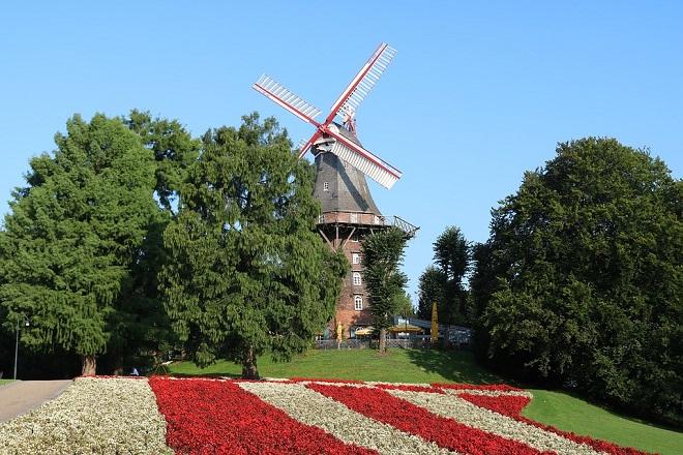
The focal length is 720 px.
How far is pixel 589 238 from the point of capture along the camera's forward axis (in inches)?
1661

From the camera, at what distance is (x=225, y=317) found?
31094mm

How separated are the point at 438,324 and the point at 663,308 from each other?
85.5 feet

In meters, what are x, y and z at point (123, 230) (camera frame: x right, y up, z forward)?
(-11.53, -0.14, 38.25)

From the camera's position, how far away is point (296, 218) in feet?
109

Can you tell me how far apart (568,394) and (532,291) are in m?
6.23

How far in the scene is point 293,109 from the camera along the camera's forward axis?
65625mm

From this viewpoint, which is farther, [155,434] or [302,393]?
[302,393]

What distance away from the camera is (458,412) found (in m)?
24.7

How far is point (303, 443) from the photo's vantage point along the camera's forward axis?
1562cm

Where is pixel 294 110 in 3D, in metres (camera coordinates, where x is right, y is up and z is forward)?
(-4.28, 10.67, 65.62)

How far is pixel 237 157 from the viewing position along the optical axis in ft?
108

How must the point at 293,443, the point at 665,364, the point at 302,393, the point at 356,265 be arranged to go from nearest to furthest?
the point at 293,443, the point at 302,393, the point at 665,364, the point at 356,265

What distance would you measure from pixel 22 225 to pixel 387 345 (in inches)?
1206

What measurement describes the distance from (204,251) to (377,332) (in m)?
29.2

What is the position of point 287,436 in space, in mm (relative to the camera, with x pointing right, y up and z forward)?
(-1228, -4737, 16328)

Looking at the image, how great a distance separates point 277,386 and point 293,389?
0.74 metres

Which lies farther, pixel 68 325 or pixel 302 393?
pixel 68 325

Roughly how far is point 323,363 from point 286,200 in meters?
19.2

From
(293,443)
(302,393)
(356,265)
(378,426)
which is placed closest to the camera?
(293,443)

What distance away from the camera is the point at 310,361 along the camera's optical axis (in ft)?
167

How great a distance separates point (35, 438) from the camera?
15.3 m
